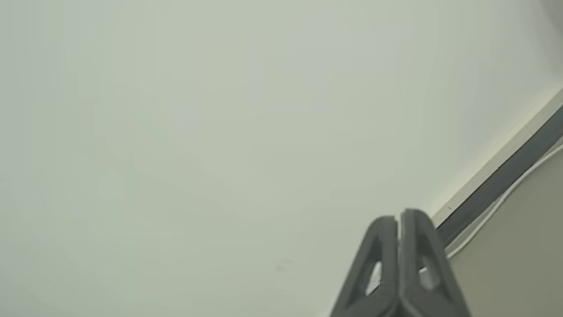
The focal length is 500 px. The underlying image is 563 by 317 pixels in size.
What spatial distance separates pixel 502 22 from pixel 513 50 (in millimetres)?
47

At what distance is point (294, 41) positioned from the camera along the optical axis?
648mm

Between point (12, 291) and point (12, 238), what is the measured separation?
0.387 ft

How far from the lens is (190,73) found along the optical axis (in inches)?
26.59

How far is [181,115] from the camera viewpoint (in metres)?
0.71

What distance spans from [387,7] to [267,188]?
32.0 centimetres

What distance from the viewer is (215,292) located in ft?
2.96

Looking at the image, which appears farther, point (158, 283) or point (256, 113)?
point (158, 283)

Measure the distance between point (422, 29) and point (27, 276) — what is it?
2.350ft

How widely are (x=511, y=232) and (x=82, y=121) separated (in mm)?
620

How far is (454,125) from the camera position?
71.1 centimetres

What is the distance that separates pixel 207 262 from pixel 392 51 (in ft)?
1.51

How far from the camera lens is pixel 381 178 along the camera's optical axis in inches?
30.18

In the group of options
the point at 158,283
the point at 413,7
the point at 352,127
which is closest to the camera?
the point at 413,7

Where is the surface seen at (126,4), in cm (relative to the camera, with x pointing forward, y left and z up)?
(62.9, 17.3, 17.6)

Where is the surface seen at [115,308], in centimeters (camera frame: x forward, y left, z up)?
(91.7, 27.9, -25.8)

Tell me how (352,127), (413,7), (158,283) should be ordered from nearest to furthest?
1. (413,7)
2. (352,127)
3. (158,283)

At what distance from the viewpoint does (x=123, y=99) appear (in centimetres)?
69.7

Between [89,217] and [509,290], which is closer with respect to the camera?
[509,290]

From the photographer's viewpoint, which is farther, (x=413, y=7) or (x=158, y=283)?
(x=158, y=283)

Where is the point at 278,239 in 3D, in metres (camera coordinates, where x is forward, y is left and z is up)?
(0.833, 0.003, -0.132)

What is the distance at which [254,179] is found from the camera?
766mm

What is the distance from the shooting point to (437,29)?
2.073 ft
